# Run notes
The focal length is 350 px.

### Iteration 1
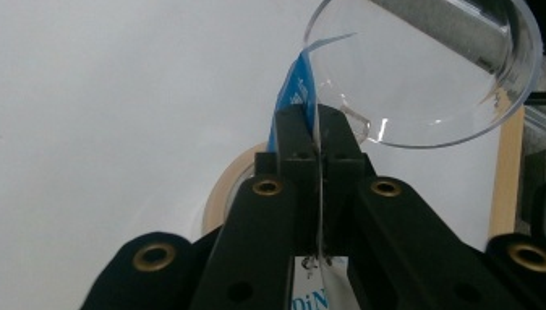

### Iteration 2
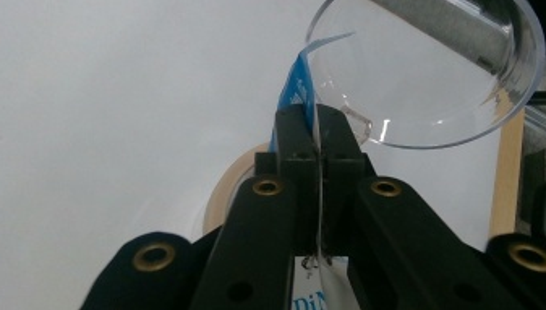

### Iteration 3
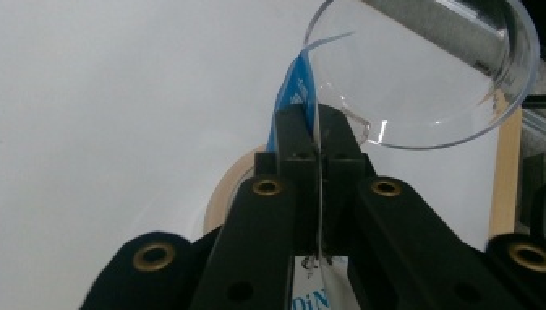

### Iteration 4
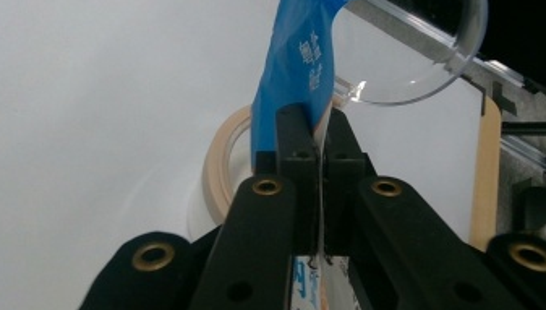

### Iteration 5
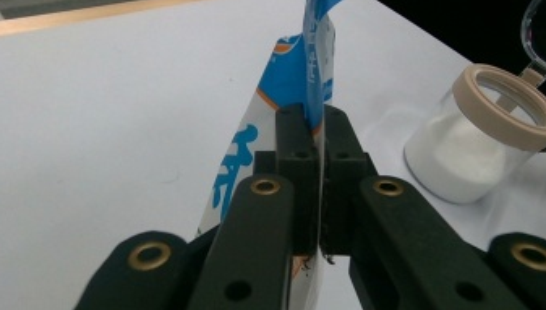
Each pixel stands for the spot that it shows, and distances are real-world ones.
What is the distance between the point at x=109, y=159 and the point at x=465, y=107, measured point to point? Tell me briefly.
Roughly 254 millimeters in a straight line.
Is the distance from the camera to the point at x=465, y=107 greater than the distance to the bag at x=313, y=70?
yes
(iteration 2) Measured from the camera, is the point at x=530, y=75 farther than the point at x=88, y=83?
no
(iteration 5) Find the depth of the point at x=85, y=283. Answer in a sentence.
I'd say 189 millimeters.
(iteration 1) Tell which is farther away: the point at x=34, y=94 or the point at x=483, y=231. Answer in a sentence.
I think the point at x=483, y=231.
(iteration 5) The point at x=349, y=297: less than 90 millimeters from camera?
no
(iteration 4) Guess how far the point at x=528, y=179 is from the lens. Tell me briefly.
1290 millimeters from the camera.
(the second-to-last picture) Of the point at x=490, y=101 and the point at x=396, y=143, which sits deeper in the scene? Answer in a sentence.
The farther one is the point at x=490, y=101.
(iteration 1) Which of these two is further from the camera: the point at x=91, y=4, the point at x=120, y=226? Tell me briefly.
Looks like the point at x=91, y=4.
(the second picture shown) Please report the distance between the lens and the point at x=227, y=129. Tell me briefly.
256 millimeters.
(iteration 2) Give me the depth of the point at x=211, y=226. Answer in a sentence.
The camera is 142 millimeters from the point at x=211, y=226.
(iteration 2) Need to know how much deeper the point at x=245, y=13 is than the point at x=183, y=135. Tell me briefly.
Around 47 millimeters deeper.
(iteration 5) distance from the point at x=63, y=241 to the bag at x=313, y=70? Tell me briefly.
Just about 176 millimeters.
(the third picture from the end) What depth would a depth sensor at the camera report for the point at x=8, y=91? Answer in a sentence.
The camera is 225 millimeters from the point at x=8, y=91.
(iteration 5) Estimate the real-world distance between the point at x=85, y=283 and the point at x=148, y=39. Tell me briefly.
Close to 232 millimeters.
